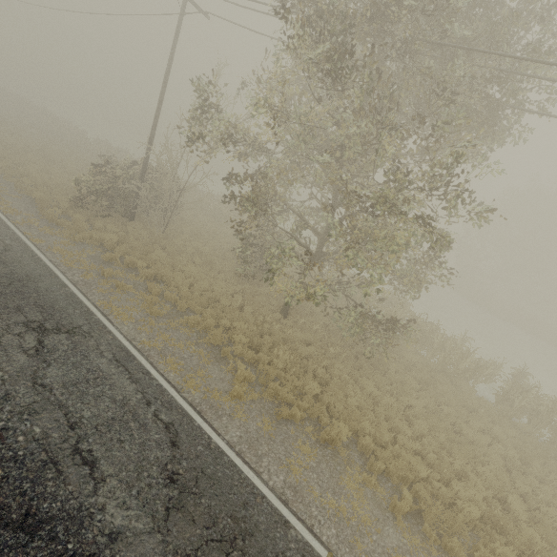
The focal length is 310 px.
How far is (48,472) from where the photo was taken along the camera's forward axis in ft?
18.0

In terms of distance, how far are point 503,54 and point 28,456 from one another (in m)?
13.3

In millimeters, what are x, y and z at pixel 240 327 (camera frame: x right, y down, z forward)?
(-1543, 2031, 12465)

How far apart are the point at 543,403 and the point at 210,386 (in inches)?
567

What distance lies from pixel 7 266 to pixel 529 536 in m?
17.7

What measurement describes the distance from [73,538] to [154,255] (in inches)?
480

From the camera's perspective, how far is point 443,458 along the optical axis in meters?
9.78

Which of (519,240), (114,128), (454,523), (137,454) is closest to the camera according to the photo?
(137,454)

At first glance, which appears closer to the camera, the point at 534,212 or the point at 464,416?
the point at 464,416

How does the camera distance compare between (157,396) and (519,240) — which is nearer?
(157,396)

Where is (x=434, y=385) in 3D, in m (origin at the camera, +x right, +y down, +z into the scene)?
(6.96, 4.81, 13.45)

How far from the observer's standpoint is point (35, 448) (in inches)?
226

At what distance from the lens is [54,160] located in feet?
81.7

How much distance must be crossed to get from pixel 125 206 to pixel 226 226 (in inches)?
348

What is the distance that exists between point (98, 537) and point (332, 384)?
310 inches

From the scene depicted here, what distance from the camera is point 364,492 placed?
25.2 ft

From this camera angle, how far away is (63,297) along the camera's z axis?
10.1m

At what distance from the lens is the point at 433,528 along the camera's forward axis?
24.0 feet

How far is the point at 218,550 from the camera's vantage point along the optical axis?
5.32 meters

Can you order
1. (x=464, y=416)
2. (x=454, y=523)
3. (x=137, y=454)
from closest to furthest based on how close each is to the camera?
(x=137, y=454), (x=454, y=523), (x=464, y=416)

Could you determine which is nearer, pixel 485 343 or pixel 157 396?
pixel 157 396
